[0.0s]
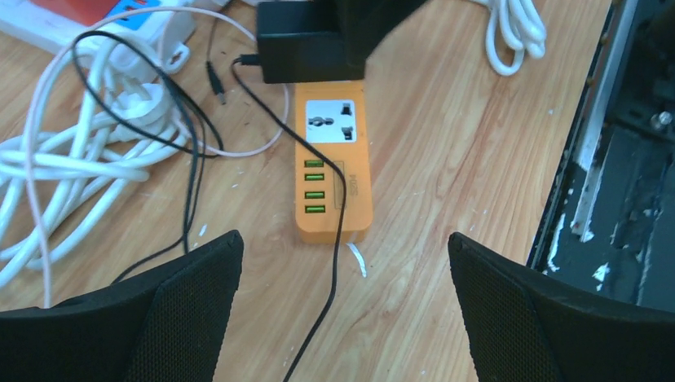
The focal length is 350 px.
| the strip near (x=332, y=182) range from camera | 8.9 inches |
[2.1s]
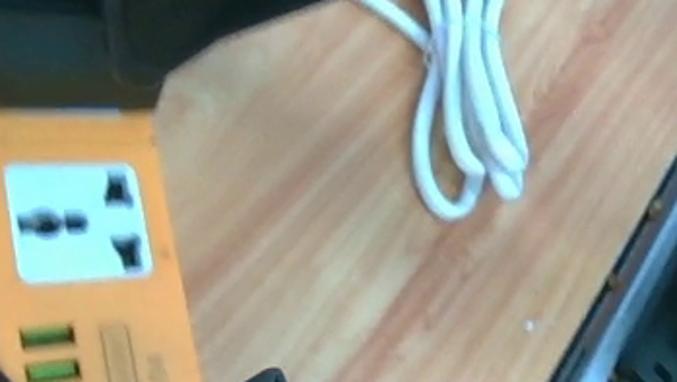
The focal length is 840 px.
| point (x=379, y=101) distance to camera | 13.7 inches |
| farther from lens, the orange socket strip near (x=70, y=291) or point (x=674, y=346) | point (x=674, y=346) |
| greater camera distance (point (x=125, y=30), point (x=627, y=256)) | point (x=627, y=256) |
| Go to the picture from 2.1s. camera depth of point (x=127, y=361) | 9.1 inches |
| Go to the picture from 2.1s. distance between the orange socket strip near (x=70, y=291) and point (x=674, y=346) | 9.9 inches |
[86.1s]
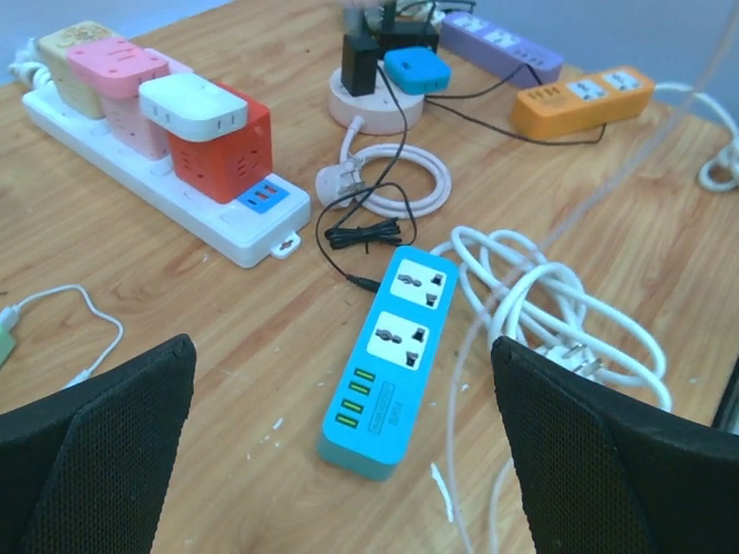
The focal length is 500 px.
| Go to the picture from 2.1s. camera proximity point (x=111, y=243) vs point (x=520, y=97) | point (x=111, y=243) |
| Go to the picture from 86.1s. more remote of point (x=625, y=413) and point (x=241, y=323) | point (x=241, y=323) |
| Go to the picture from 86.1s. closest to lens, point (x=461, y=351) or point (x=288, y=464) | point (x=288, y=464) |
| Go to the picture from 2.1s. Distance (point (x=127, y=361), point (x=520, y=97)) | 8.9 inches |
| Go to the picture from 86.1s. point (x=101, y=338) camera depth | 13.1 inches |
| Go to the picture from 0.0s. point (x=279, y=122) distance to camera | 10.8 inches |
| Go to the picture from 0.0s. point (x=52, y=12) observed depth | 10.7 inches |
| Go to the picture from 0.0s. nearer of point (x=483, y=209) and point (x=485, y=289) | point (x=485, y=289) |
